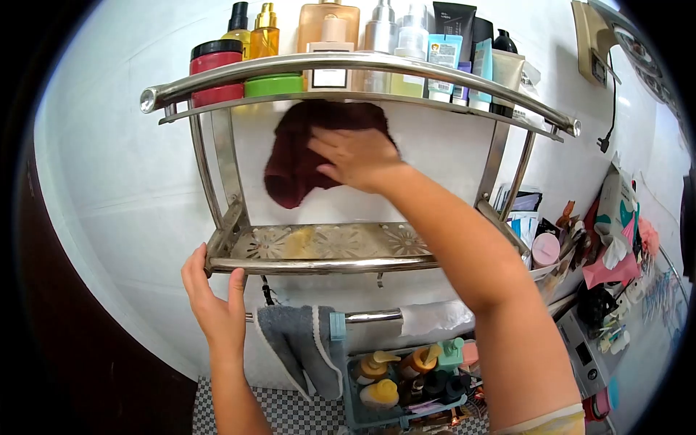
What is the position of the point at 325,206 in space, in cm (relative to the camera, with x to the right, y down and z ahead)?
(-5.8, -3.4, 36.9)

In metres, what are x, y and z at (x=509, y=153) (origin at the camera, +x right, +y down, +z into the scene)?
(0.280, -0.137, 0.332)

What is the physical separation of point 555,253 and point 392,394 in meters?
0.52

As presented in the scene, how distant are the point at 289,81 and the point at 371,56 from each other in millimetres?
90

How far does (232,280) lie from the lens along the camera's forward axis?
227mm

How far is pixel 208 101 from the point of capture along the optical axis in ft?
0.52

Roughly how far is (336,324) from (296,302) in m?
0.22

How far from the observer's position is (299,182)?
0.29 m

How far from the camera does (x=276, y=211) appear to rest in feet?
1.19

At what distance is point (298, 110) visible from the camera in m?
0.25

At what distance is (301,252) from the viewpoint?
312mm

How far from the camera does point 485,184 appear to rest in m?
0.38

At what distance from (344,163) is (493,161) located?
276 mm

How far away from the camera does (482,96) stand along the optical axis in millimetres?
197

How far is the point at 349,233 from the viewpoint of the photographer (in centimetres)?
34.9

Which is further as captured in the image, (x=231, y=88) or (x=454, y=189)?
(x=454, y=189)

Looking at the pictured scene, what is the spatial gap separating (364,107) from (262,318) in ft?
1.10

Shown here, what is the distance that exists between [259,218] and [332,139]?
19.6 cm

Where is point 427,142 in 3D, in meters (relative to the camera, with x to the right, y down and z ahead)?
(0.106, -0.130, 0.319)
